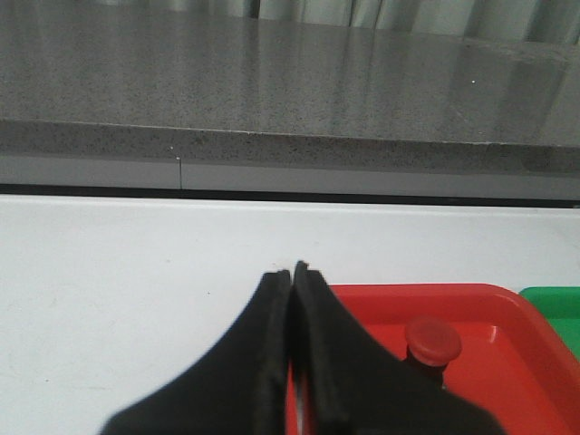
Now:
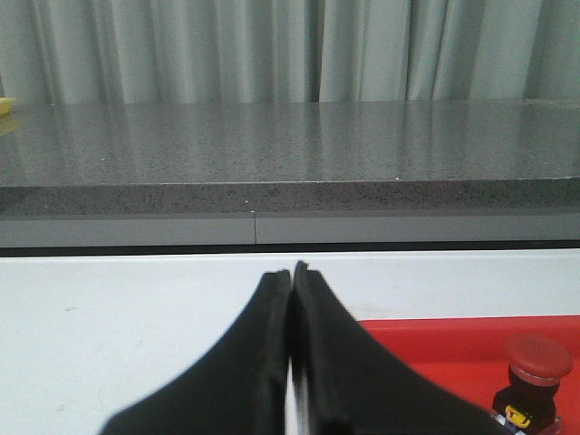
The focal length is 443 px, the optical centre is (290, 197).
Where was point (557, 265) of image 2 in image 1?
[465, 224]
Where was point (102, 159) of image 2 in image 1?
[5, 82]
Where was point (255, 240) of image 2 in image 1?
[179, 185]
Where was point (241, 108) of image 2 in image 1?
[171, 18]
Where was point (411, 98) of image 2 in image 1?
[355, 23]
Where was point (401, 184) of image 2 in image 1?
[331, 140]
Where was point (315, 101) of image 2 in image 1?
[255, 16]
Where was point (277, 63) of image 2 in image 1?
out of view
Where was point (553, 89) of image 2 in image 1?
[492, 28]
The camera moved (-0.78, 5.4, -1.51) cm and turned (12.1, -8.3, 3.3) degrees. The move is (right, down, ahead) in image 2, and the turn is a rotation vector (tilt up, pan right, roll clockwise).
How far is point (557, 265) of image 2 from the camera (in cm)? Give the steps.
Same point in image 1: (465, 224)
Lens distortion: small
Corrected for the turn = (465, 224) rotated by (-12.1, 8.3, -3.3) degrees = (557, 313)
Disparity in y = 313 - 265 = 48 px
Pixels from centre = 313 - 197 = 116 px
Depth = (focal length * move down - pixels from centre * move ahead) / disparity = (443 * 5.4 - 116 * (-1.51)) / 48 = (2392.2 - (-175.16)) / 48 = 2567.36 / 48 = 53.5 cm
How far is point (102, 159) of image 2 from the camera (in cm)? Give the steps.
Same point in image 1: (5, 82)
Lens distortion: small
Corrected for the turn = (5, 82) rotated by (-12.1, 8.3, -3.3) degrees = (92, 196)
Disparity in y = 196 - 159 = 37 px
Pixels from centre = 196 - 197 = -1 px
Depth = (focal length * move down - pixels from centre * move ahead) / disparity = (443 * 5.4 - (-1) * (-1.51)) / 37 = (2392.2 - 1.51) / 37 = 2390.69 / 37 = 64.6 cm
